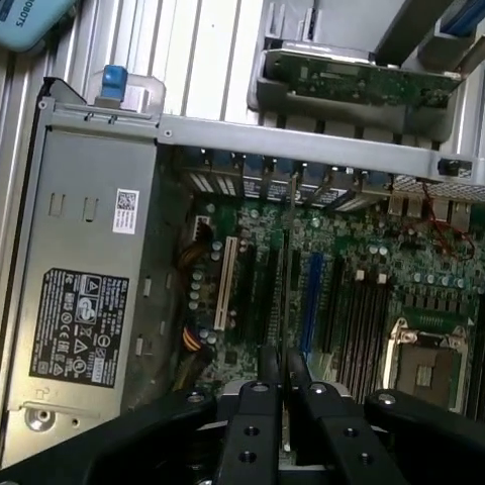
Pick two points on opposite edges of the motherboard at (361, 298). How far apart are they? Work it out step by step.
Physical size: about 28.0 cm
Opposite edges: (185, 284), (478, 308)
Size in the image = sqrt((478 - 185)^2 + (308 - 284)^2) = 294 px
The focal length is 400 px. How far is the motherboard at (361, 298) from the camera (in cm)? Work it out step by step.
Depth = focal length * physical size / size in the image = 400 * 28.0 / 294 = 38.1 cm
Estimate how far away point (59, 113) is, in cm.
23.1
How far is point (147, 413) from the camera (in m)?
0.095
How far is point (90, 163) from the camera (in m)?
0.232
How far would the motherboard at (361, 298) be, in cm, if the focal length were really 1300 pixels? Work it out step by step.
Depth = focal length * physical size / size in the image = 1300 * 28.0 / 294 = 123.8 cm
